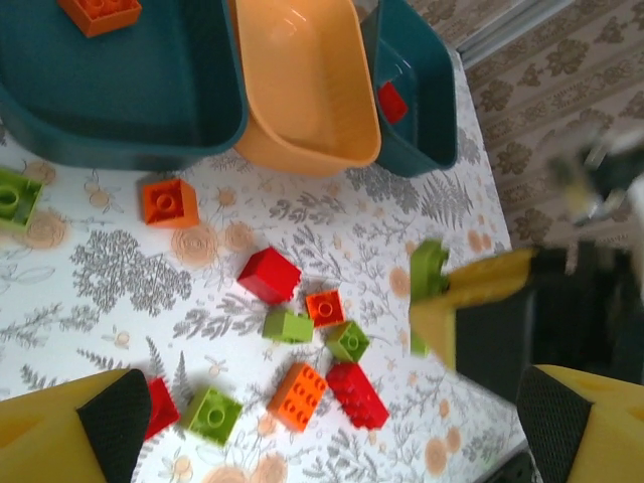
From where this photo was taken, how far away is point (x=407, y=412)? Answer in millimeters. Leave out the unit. 435
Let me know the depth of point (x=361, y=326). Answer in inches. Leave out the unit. 16.6
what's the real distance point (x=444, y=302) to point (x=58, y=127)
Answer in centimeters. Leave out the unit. 28.6
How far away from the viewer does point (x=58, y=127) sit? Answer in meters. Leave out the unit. 0.278
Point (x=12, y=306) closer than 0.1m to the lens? No
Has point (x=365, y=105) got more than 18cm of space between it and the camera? Yes
